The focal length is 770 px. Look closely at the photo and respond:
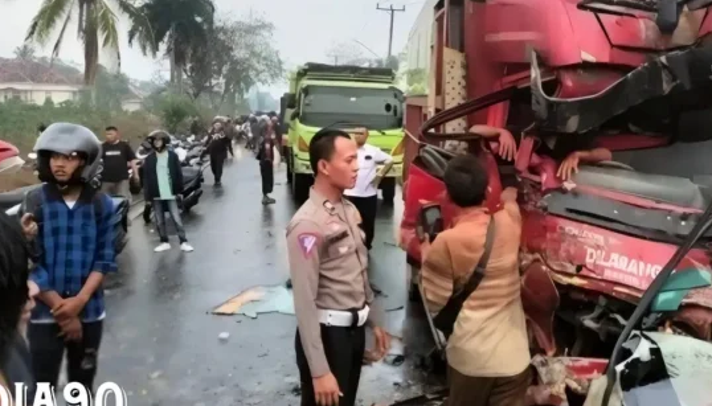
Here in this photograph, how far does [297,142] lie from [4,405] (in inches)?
533

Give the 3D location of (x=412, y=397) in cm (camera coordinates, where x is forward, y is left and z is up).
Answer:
(506, -37, -127)

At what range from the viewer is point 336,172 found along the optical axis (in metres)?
3.25

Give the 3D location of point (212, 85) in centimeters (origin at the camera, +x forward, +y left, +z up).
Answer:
(4882, 904, 744)

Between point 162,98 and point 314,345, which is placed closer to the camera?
point 314,345

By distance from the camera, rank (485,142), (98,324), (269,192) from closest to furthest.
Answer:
(98,324) < (485,142) < (269,192)

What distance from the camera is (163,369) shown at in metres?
5.77

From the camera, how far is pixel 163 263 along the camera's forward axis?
9339 millimetres

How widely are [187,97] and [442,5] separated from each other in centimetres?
3472

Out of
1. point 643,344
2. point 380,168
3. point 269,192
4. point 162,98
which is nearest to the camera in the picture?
point 643,344

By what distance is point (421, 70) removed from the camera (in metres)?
8.01

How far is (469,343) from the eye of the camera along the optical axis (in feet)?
10.7

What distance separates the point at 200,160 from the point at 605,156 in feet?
51.5

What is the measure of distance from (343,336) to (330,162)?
74cm

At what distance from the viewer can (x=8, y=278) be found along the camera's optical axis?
4.37ft

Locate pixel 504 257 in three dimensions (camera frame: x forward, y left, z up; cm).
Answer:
(326, -63, -23)

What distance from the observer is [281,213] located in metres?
13.6

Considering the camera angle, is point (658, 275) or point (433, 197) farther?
point (433, 197)

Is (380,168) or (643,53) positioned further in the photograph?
(380,168)

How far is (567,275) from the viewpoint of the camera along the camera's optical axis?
3.78 metres

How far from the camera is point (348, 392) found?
340 cm

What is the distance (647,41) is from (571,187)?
107cm

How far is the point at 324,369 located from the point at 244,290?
5093mm
